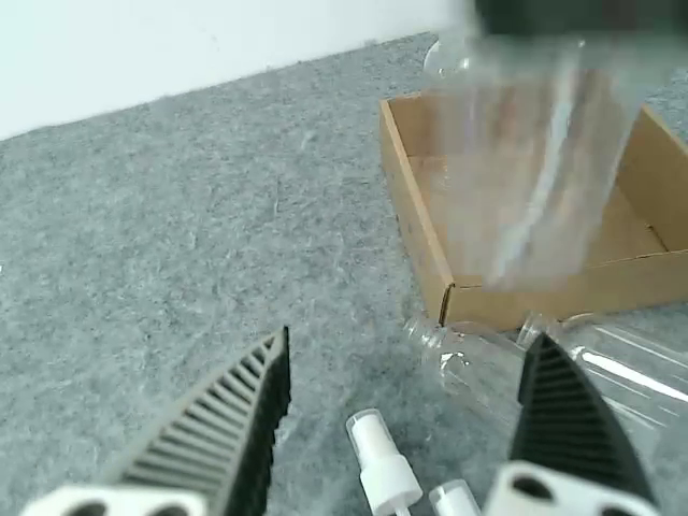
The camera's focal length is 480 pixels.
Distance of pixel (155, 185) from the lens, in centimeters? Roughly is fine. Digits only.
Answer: 36
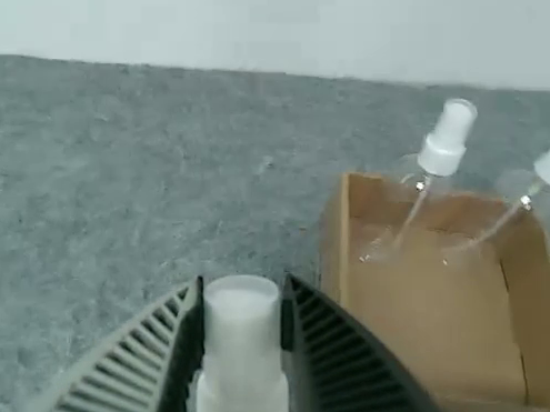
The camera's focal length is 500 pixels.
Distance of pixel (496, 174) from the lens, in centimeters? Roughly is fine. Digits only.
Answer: 46
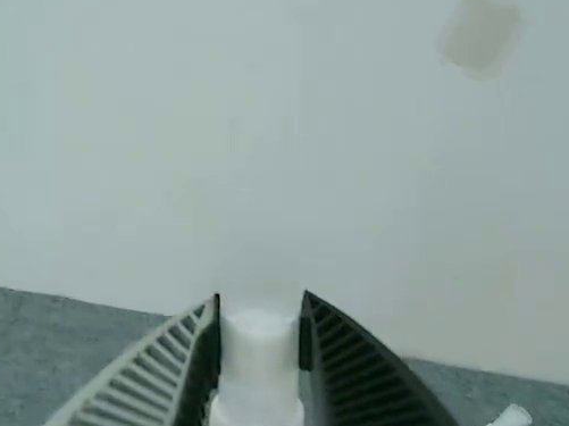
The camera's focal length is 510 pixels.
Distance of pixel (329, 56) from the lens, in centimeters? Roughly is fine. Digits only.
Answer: 43
